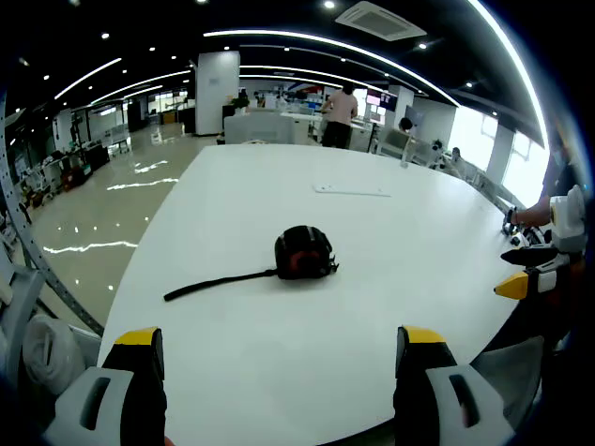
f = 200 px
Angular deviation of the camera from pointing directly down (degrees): 55 deg
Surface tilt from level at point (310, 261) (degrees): 89 deg
